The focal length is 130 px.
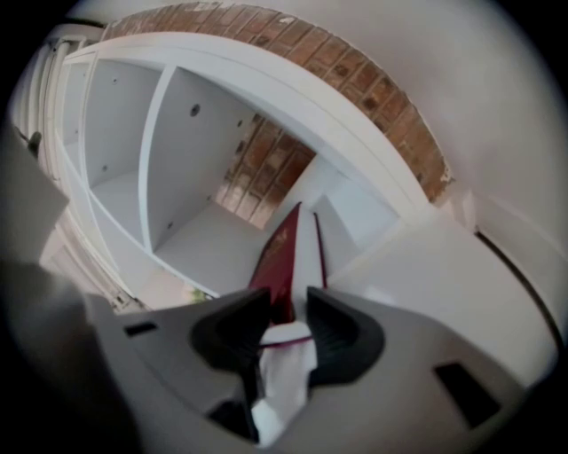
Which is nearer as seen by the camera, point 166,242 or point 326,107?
point 326,107

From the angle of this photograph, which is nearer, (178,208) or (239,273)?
(178,208)

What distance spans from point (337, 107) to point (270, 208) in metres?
0.403

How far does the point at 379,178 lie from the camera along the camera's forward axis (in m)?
0.086

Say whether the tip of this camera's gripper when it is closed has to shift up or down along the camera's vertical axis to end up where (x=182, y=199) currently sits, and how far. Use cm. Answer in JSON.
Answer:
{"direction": "up", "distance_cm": 9.3}

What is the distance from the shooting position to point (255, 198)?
44.3cm

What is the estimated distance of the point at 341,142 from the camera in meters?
0.077

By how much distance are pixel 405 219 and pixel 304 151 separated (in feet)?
1.083

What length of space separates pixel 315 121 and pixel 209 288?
0.855 feet

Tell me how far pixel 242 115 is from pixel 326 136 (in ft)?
0.708

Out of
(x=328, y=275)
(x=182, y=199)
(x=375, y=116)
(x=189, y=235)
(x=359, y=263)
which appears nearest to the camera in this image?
(x=359, y=263)

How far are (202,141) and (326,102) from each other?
17.2 centimetres

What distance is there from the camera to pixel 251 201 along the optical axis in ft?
1.478

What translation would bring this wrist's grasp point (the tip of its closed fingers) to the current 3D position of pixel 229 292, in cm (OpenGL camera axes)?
(-9.2, -7.0, -10.3)

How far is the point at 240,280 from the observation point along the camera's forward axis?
9.40 inches

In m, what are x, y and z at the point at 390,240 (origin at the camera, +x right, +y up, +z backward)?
(0.102, -0.017, -0.109)

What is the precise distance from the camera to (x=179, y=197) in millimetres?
181

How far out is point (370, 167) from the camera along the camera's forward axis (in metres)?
0.083

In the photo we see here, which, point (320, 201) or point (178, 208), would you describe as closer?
point (178, 208)

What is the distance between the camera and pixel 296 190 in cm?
33.0

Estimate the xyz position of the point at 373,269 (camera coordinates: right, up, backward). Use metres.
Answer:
(0.088, -0.047, -0.116)

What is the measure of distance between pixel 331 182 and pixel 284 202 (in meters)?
0.132

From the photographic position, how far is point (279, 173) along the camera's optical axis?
0.394 m

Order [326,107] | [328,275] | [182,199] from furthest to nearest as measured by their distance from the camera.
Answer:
1. [182,199]
2. [328,275]
3. [326,107]

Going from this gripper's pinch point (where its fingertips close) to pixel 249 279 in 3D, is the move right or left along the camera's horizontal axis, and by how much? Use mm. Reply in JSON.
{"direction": "left", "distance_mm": 65}

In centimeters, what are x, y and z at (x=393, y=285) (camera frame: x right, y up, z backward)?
(9.4, -5.5, -9.1)

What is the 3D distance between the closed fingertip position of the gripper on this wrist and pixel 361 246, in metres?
0.099
